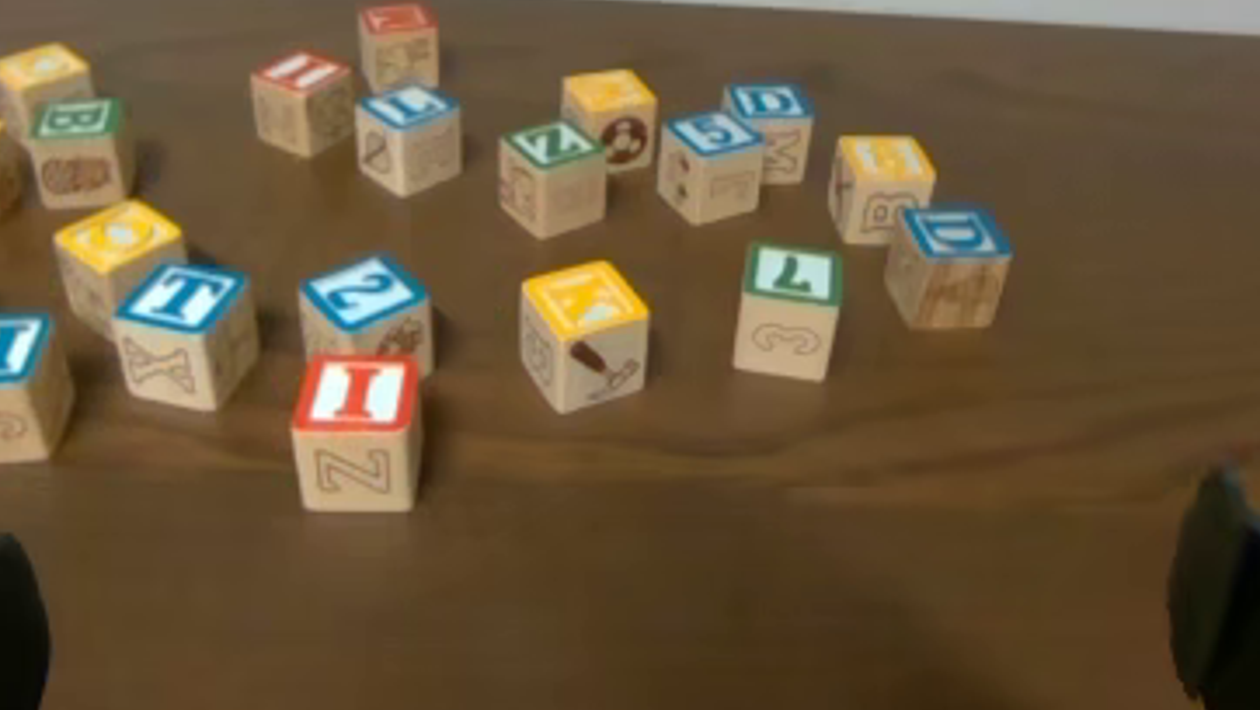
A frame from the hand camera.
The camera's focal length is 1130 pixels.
To crop this photo so the yellow block near (130,227) stays in but the cube near (586,321) is cut off, which side should I trim from, right or left?
right
To push the cube near (586,321) closer to the yellow block near (130,227), which way in the camera image should the gripper shove it, right or left?
left
